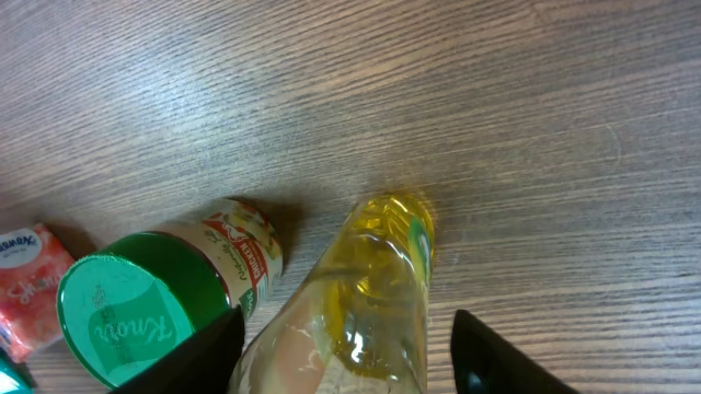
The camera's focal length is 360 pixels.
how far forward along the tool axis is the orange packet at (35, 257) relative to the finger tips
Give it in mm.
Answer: Looks like 119 mm.
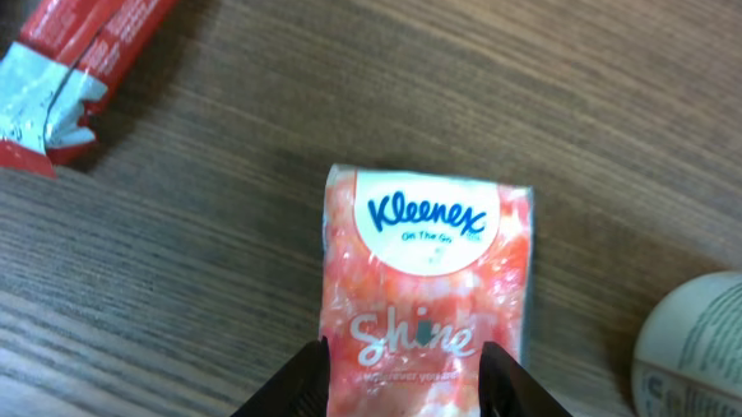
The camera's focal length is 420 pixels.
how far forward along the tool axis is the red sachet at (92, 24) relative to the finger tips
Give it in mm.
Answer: Looks like 46 mm.
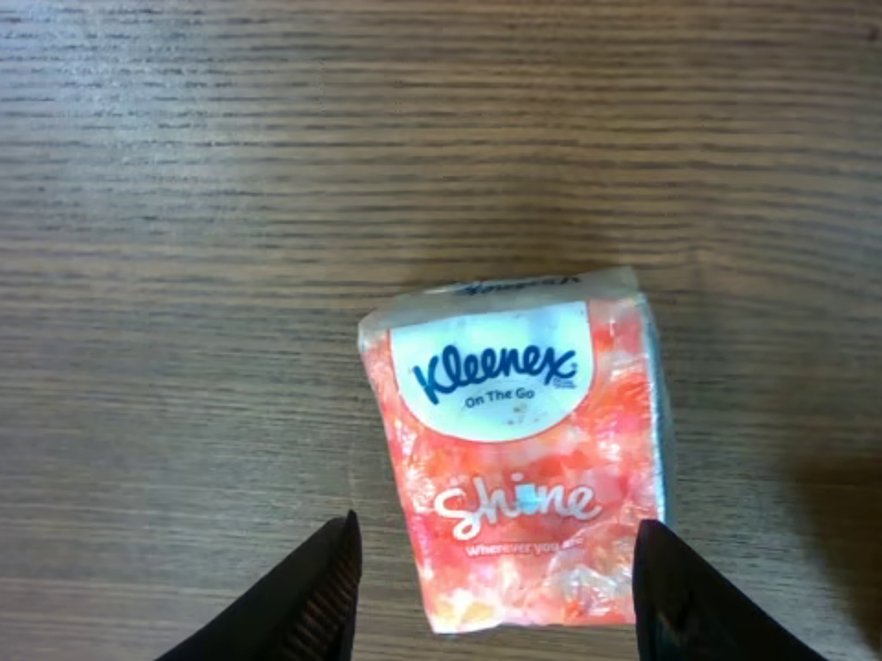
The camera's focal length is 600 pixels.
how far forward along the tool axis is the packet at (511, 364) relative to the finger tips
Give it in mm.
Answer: Looks like 23 mm.
